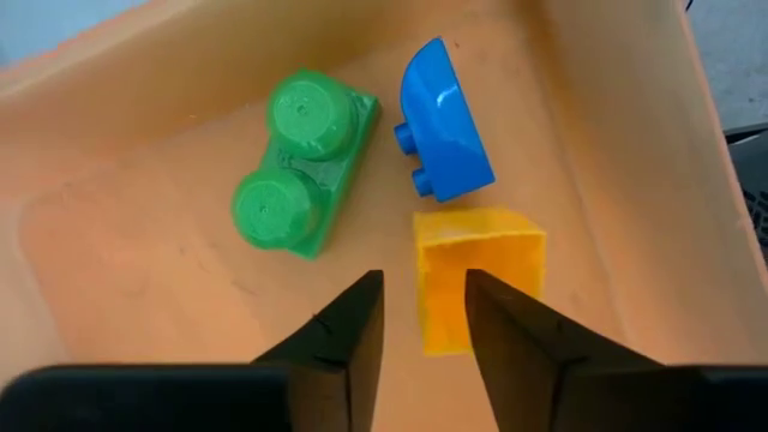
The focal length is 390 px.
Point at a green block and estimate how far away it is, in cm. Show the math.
Location: (304, 162)
Edge pixels: (267, 249), (334, 78)
Size in the image = sqrt((334 - 267)^2 + (249 - 78)^2) = 184 px
Real size: about 5.9 cm
Distance from the camera = focal length * real size / size in the image = 390 * 5.9 / 184 = 12.5 cm
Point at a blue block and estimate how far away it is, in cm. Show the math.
Location: (443, 120)
Edge pixels: (410, 60), (461, 195)
Size in the image = sqrt((461 - 410)^2 + (195 - 60)^2) = 144 px
Real size: about 4.5 cm
Distance from the camera = focal length * real size / size in the image = 390 * 4.5 / 144 = 12.2 cm
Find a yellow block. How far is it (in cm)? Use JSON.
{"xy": [481, 259], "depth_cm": 11.3}
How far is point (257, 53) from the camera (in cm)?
13.6
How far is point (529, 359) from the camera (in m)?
0.067
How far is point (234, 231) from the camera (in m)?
0.166
